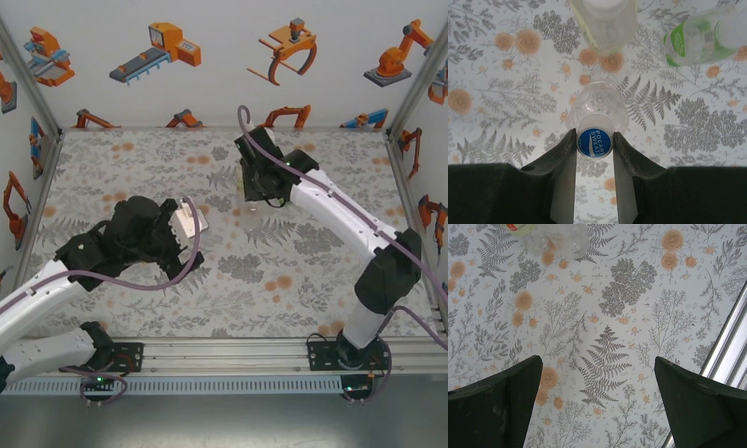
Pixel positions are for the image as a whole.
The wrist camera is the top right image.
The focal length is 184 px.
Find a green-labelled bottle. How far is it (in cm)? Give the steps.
Pixel: (695, 42)
Edge pixels: (701, 13), (714, 62)
Apparent size = √((714 - 701)² + (62 - 13)²) = 51 px
True size ≈ 5.6 cm
Depth = focal length × true size / apparent size = 184 × 5.6 / 51 = 20.2 cm
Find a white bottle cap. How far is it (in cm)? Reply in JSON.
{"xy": [594, 142], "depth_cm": 13.0}
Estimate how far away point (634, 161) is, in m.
0.085
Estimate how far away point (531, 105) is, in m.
0.338
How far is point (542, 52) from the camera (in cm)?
31.7
